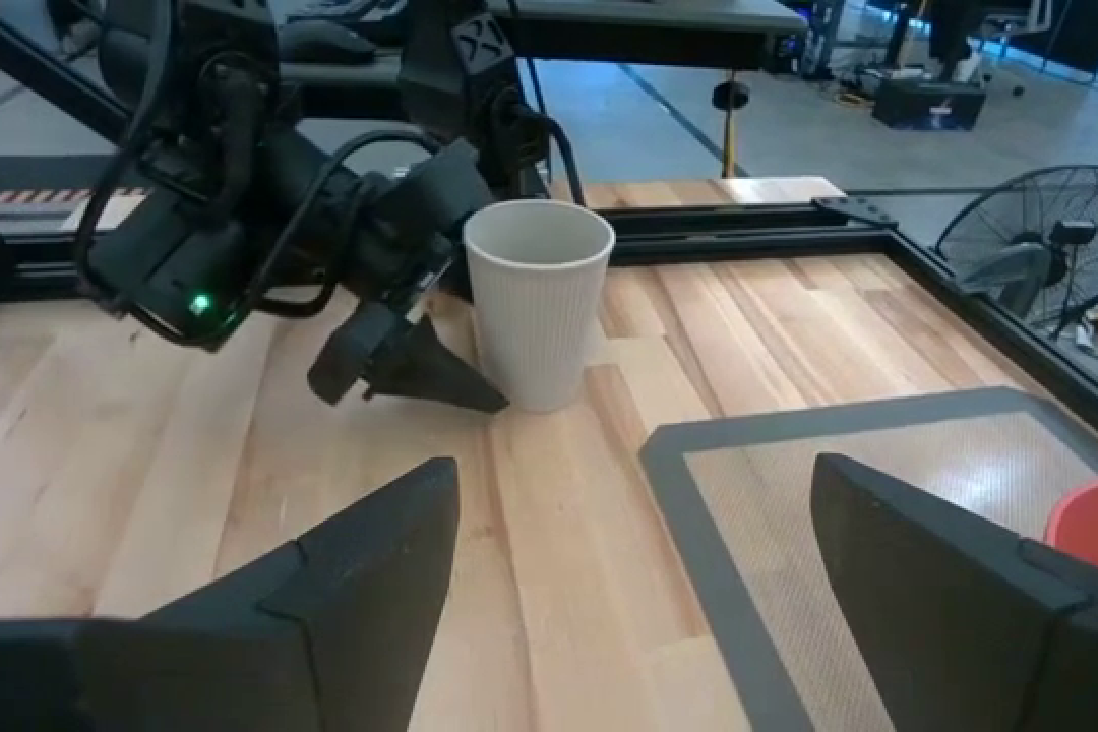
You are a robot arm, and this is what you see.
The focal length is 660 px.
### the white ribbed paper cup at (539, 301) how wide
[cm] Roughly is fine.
7 cm

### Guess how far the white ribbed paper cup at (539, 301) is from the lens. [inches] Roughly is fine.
Maybe 14 in.

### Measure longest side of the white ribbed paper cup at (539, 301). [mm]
128 mm end to end.

